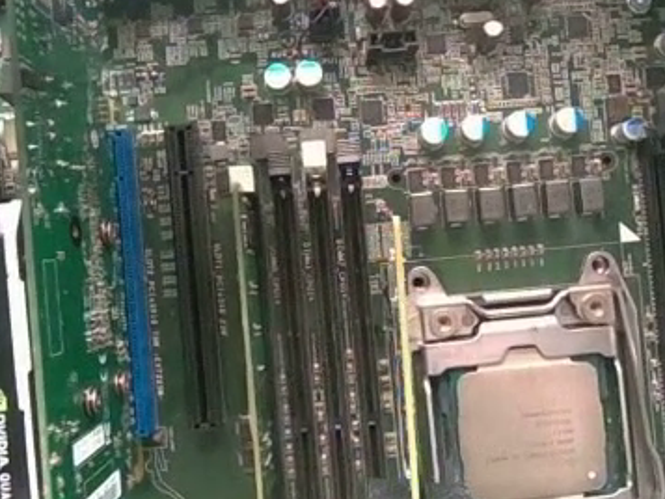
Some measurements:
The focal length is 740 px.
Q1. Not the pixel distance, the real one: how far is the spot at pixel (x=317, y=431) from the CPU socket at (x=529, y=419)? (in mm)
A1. 63 millimetres.

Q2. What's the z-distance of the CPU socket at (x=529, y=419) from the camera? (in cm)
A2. 21.8 centimetres.

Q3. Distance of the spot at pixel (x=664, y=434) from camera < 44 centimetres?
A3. Yes.

